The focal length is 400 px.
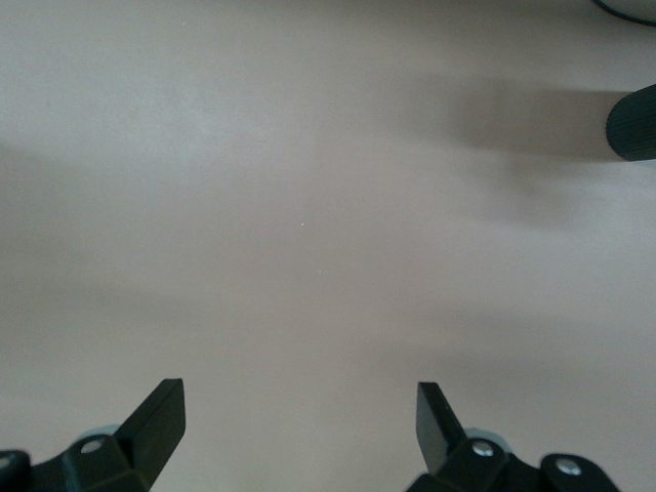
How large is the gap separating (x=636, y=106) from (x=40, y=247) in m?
0.863

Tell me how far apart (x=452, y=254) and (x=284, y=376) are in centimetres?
32.1

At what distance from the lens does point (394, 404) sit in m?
0.624

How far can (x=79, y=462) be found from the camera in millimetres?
107

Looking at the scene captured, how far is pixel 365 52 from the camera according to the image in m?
0.559

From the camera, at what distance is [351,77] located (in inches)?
22.19

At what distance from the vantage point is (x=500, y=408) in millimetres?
618

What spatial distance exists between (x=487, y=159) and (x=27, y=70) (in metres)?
0.686

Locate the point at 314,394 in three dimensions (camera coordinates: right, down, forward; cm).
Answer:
(-2.6, 23.2, 62.7)

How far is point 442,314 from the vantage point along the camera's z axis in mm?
602

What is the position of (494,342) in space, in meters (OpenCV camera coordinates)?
(0.251, 0.146, 0.605)

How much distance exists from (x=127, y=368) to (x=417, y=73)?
634 mm

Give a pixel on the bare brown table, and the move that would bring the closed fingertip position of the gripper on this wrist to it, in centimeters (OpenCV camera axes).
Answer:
(309, 205), offset (-2.1, -12.2, 42.5)

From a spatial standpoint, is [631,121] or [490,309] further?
[490,309]

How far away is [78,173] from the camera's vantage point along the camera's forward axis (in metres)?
0.596

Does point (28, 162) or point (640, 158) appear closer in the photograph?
point (640, 158)

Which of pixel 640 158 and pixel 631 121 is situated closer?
pixel 631 121

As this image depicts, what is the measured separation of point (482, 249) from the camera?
58.8 cm
